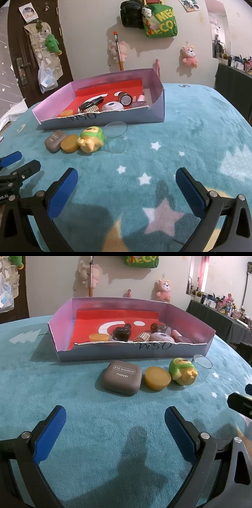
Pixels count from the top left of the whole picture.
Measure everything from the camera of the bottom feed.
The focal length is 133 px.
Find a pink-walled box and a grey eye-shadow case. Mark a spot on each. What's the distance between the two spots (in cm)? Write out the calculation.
Pink-walled box: at (133, 356), depth ~ 21.6 cm
Grey eye-shadow case: at (121, 377), depth ~ 16.0 cm
Difference in the image plane ~ 3.9 cm
Depth difference = 21.6 - 16.0 = 5.6 cm
Distance = sqrt(difference in the image plane**2 + depth difference**2) = sqrt(3.9**2 + 5.6**2) = 6.8 cm
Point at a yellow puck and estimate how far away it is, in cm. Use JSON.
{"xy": [158, 378], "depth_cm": 16.7}
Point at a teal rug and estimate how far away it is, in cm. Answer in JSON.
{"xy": [29, 395], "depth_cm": 14.7}
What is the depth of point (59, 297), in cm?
109.1
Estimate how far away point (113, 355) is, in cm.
20.7
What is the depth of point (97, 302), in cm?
34.0
